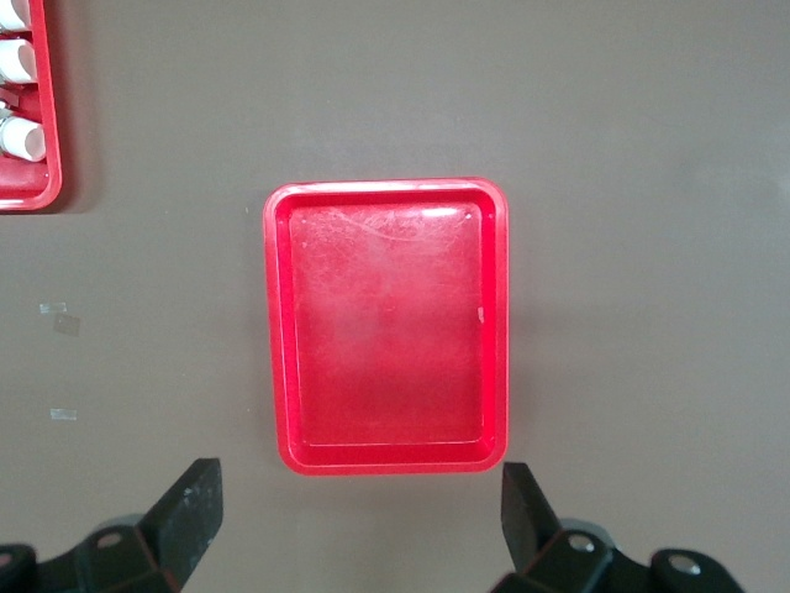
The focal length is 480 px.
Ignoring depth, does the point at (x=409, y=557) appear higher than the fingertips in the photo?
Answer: no
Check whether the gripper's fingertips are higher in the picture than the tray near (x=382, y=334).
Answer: no
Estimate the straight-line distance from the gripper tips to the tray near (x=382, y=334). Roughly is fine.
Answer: 397 millimetres
